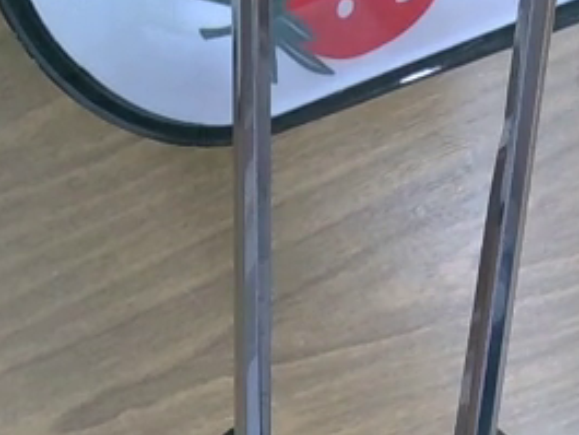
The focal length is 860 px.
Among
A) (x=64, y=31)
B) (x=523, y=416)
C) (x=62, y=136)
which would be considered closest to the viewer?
(x=64, y=31)

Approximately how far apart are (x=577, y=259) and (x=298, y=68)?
93mm

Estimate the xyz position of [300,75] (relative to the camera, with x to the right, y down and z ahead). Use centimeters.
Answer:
(0.3, -3.2, 20.4)

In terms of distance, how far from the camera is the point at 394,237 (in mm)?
232

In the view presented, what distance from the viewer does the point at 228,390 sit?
253mm

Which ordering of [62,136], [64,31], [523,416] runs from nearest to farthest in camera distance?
[64,31] → [62,136] → [523,416]

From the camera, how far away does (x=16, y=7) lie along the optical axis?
19.9 centimetres

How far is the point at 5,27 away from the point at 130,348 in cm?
9.1

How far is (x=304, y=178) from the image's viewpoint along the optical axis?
0.746ft

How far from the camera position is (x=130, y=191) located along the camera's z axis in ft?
0.761

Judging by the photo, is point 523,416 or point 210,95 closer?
point 210,95

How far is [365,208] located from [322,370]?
0.170 feet

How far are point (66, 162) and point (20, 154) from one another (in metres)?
0.012

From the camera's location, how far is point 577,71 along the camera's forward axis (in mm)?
212

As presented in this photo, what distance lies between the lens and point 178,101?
0.677ft

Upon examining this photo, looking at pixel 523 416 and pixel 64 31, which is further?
pixel 523 416

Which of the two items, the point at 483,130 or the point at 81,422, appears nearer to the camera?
the point at 483,130

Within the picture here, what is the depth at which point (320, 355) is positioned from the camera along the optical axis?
24.7cm

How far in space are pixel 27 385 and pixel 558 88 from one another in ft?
0.563

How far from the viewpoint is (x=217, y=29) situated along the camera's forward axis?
0.691ft

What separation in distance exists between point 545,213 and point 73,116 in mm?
124

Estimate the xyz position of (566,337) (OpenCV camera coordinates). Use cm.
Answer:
(8.0, 3.4, 24.0)

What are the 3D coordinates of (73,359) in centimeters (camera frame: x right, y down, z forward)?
(-6.3, 4.2, 25.2)
